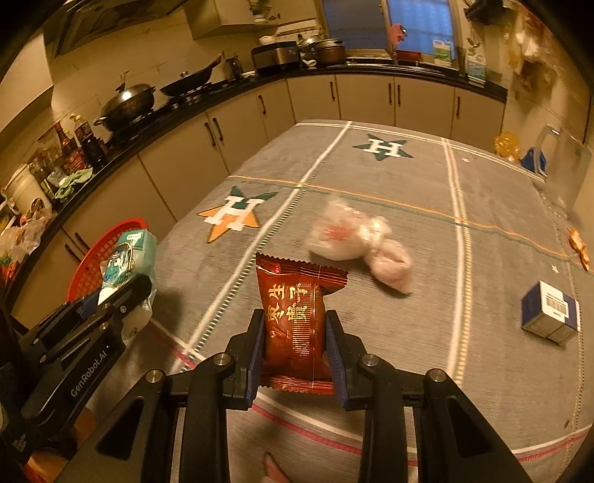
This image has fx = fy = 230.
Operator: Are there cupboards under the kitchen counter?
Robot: Yes, there are pale cupboards with dark handles under the counter.
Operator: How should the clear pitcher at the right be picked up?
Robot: Grip it firmly by its handle and keep it upright, in case it is breakable or has liquid in it.
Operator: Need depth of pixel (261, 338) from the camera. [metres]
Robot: 0.097
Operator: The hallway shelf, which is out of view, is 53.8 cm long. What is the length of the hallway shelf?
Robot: The hallway shelf is 53.8 cm long.
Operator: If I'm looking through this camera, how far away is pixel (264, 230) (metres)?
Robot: 0.246
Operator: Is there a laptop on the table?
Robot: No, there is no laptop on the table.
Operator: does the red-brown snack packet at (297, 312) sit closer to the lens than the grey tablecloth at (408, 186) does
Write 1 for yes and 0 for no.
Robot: 1
